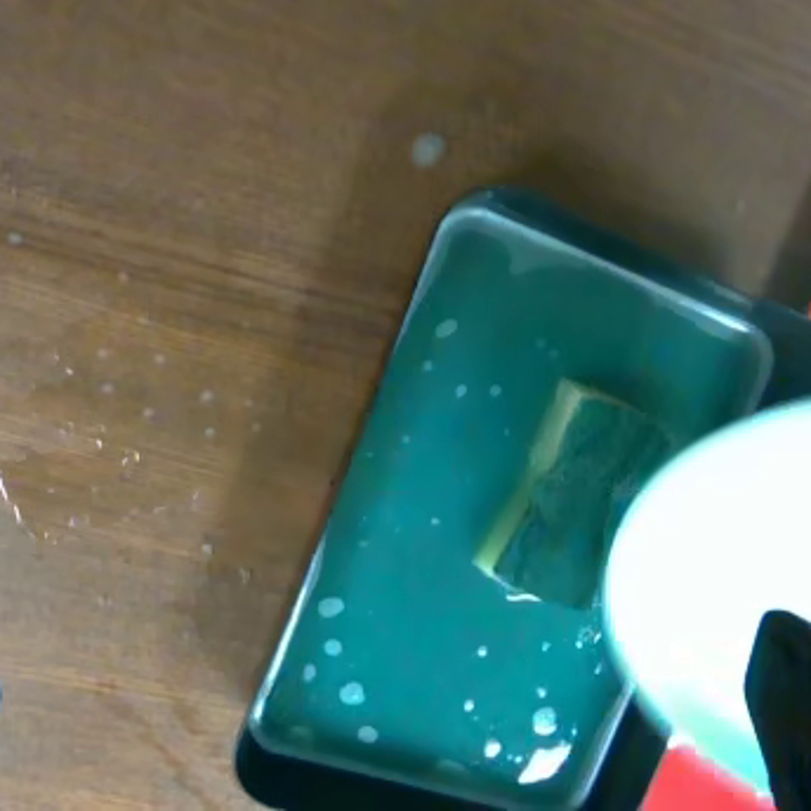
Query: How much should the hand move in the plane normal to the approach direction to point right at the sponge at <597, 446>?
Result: It's 9.8cm right and 10.2cm down in the gripper's frame.
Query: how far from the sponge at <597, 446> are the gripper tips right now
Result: Estimated at 26.7cm.
